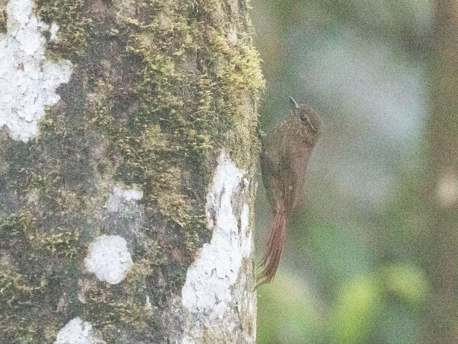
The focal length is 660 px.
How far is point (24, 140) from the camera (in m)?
0.321
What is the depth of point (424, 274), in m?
0.655
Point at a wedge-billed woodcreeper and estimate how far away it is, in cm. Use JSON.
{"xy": [285, 175], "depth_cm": 50.1}
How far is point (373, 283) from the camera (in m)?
0.615
